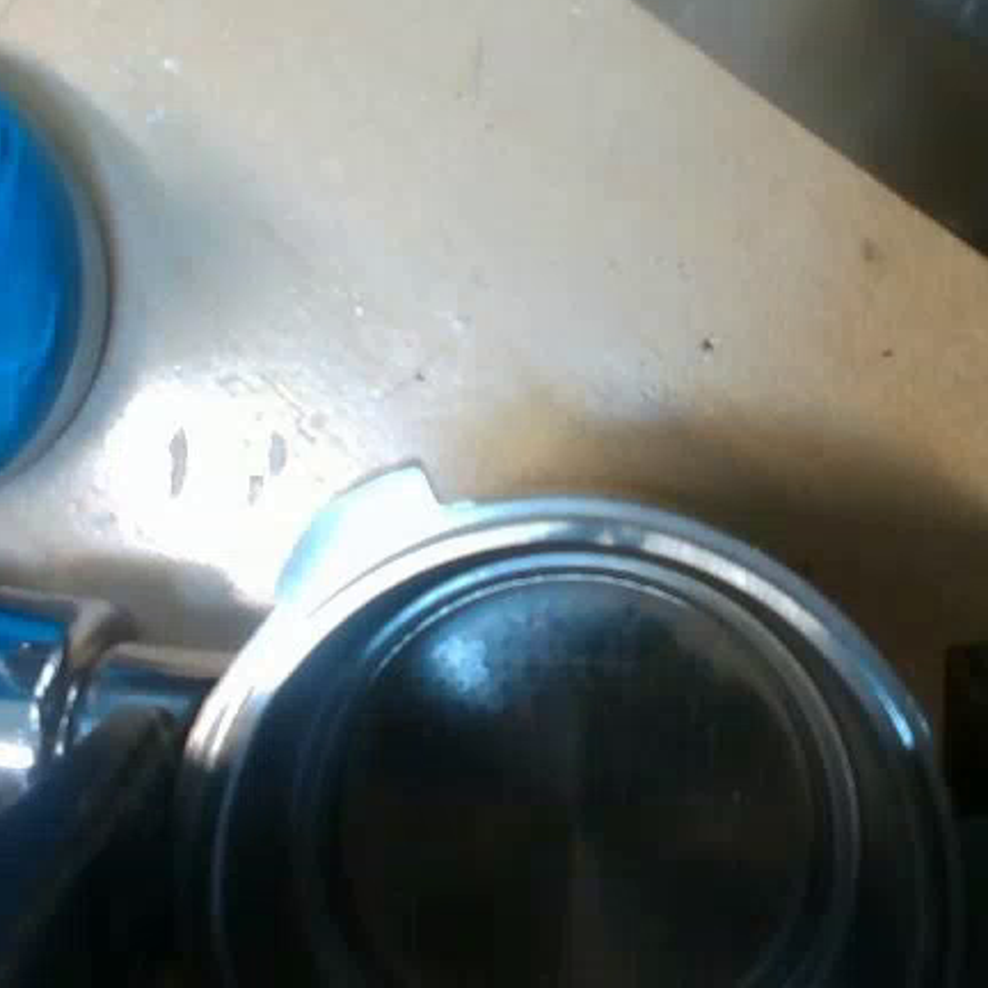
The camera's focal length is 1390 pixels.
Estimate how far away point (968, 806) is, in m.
0.113
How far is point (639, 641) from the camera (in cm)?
12.9
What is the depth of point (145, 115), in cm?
14.5
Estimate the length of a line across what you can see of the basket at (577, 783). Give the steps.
True span: about 5.5 cm
Edges: (193, 725), (927, 728)
Span in pixels = sqrt((927 - 193)^2 + (728 - 725)^2) = 734 px
